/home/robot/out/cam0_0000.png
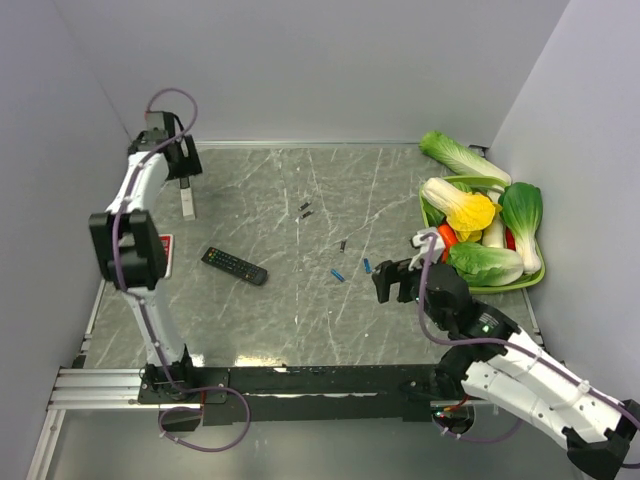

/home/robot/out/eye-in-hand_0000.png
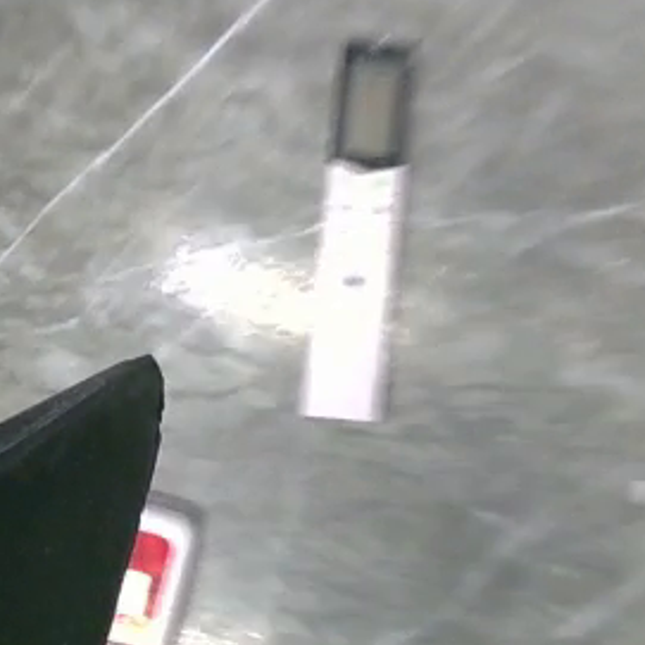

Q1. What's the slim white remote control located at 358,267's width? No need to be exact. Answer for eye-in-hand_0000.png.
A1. 32 mm

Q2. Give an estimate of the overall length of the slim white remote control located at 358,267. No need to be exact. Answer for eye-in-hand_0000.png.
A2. 150 mm

